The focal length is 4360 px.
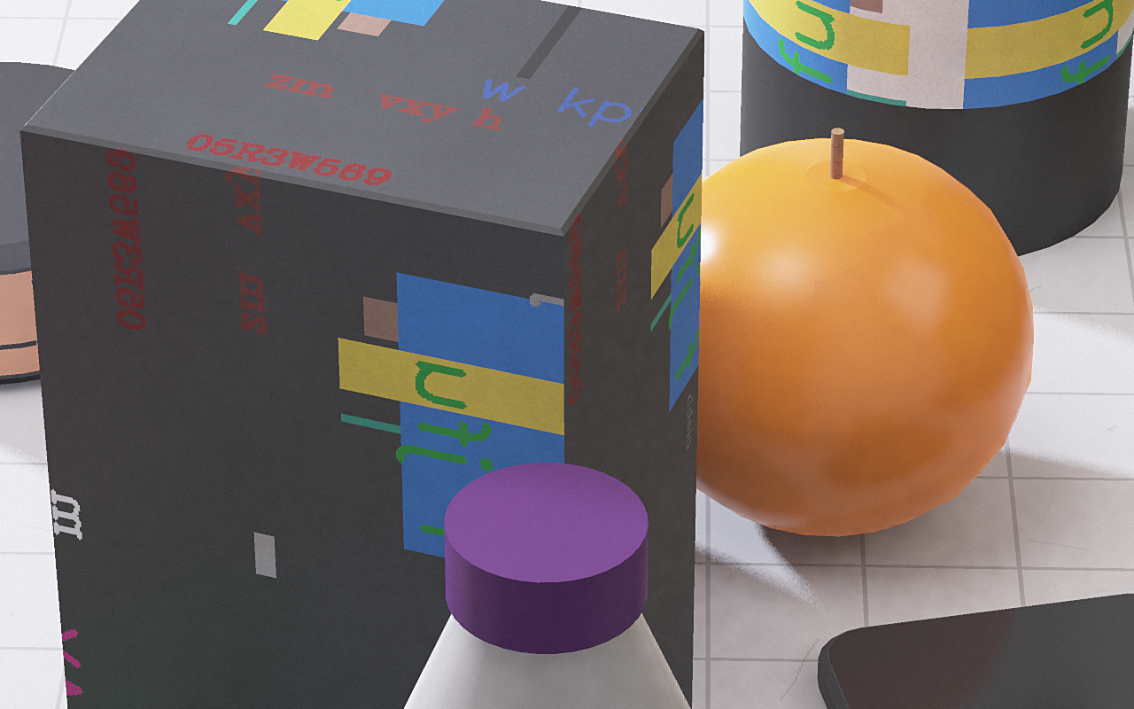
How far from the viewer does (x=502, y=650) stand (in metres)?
0.639

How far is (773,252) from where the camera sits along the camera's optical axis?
841mm

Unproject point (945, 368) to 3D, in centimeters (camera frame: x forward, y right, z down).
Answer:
(83.9, 7.3, 0.3)

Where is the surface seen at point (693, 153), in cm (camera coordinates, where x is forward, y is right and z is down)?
(71.9, 2.1, -3.3)

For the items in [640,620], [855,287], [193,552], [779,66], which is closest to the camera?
[640,620]

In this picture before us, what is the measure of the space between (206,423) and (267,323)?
2.5 centimetres

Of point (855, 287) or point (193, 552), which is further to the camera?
point (855, 287)

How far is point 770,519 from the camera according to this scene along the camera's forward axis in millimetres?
861

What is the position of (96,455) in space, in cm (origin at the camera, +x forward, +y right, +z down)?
(71.6, -7.7, 1.7)

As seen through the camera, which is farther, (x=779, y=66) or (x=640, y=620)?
(x=779, y=66)

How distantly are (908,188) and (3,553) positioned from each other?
196mm

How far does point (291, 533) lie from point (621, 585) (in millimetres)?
93

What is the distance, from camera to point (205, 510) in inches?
28.12

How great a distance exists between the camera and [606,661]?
64.1 centimetres

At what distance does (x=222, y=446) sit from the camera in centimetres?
70.5

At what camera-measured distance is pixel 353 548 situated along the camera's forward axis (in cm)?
70.7

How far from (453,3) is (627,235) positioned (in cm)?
5.5

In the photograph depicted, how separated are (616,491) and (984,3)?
31.0 centimetres

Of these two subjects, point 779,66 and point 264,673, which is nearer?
point 264,673

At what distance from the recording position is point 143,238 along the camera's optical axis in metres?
0.688

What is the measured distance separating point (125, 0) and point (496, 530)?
453mm

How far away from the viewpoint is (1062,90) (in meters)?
0.950

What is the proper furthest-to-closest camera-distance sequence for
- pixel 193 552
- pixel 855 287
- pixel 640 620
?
pixel 855 287
pixel 193 552
pixel 640 620
